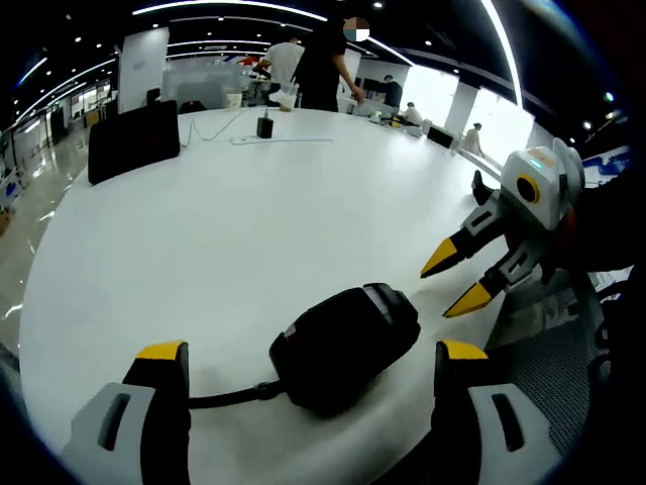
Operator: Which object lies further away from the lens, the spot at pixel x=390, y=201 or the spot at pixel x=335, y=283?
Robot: the spot at pixel x=390, y=201
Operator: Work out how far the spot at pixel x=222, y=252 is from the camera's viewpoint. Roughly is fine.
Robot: 204 millimeters
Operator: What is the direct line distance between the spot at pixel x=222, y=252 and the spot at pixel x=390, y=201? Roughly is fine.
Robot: 291 millimeters
